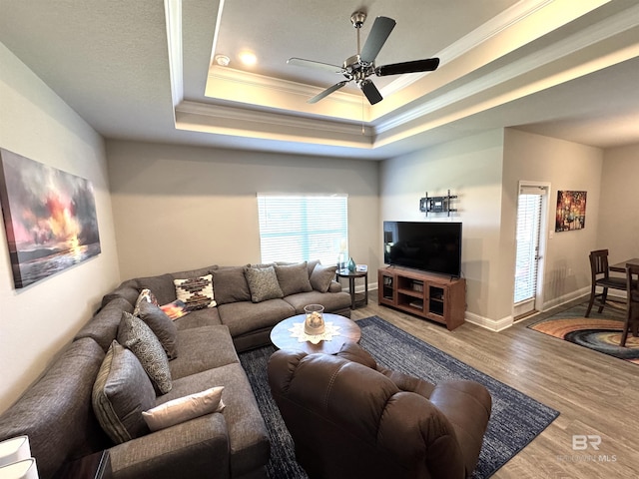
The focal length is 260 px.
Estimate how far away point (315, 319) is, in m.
2.44
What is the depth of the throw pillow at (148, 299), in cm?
252.7
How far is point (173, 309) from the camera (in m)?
2.96
